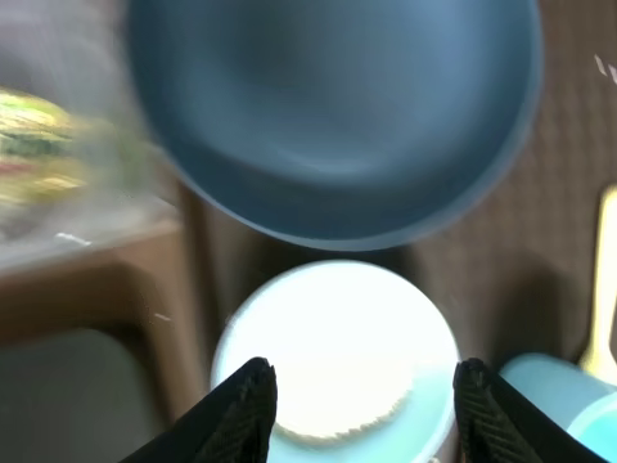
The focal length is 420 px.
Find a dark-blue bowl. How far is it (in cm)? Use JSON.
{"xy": [338, 109], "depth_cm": 24.6}
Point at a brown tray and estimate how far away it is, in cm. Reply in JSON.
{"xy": [501, 269], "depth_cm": 26.9}
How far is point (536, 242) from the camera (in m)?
0.272
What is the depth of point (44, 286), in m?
0.226
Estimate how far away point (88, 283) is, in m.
0.230
